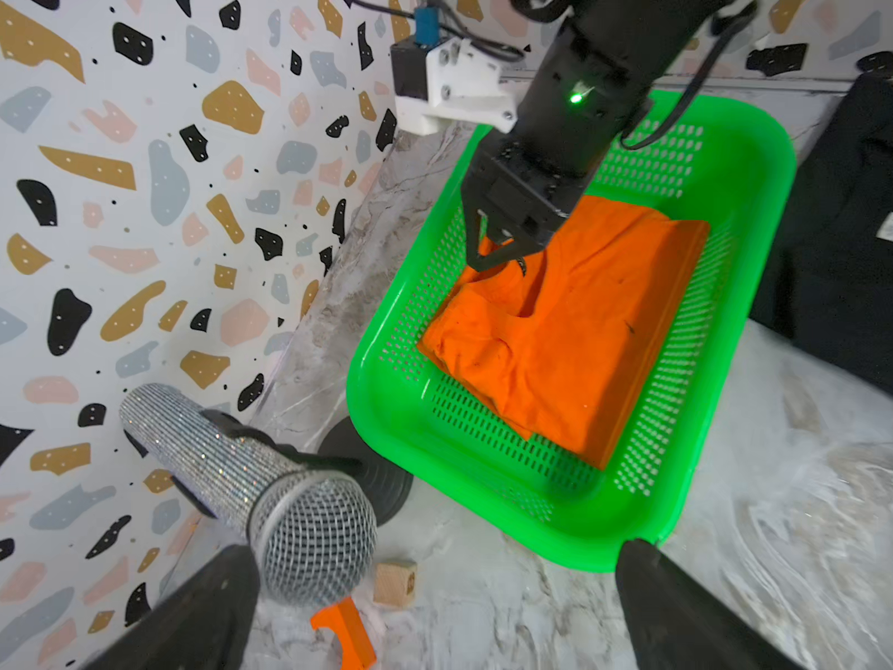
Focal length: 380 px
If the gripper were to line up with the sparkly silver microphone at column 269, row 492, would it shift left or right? Left.
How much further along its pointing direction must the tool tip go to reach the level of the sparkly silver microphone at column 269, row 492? 0.056 metres.
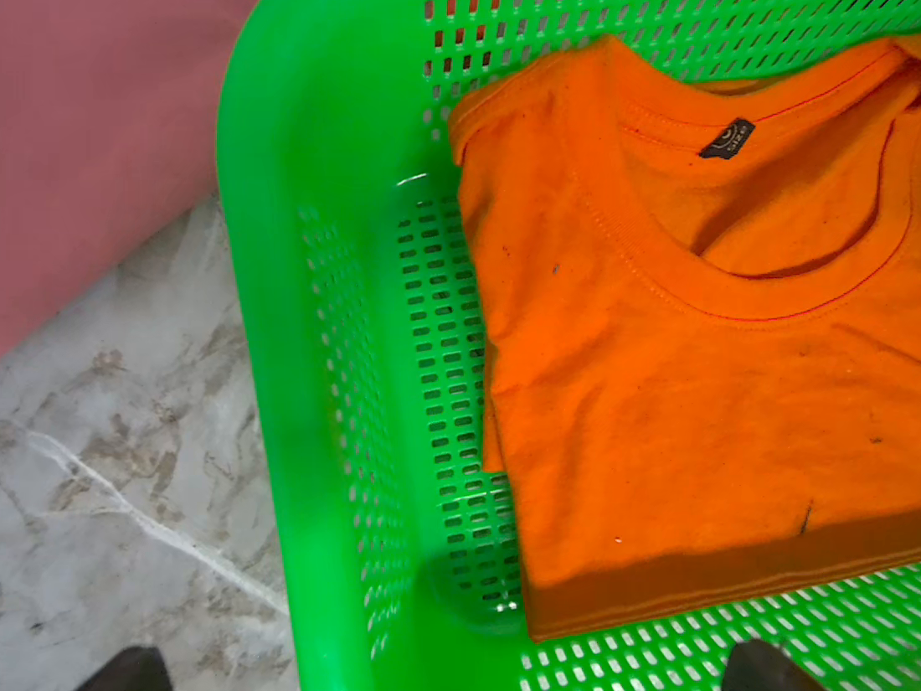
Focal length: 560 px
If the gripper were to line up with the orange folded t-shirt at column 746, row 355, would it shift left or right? Right.
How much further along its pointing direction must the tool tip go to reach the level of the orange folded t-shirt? 0.144 metres.
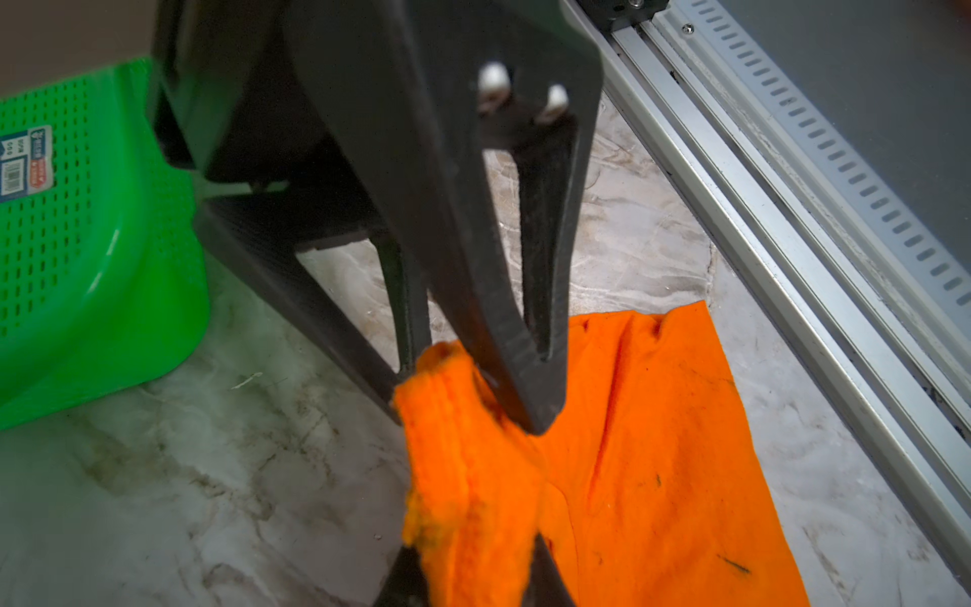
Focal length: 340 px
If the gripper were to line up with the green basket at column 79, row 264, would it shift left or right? Left.
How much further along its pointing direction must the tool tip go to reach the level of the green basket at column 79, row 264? 0.051 metres.
